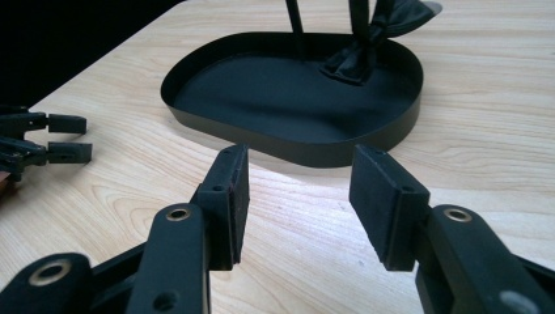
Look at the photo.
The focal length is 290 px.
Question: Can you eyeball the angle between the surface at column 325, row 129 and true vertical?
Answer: 89°

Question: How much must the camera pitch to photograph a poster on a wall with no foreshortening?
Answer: 46°

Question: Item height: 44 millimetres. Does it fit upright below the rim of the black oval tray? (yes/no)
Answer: No

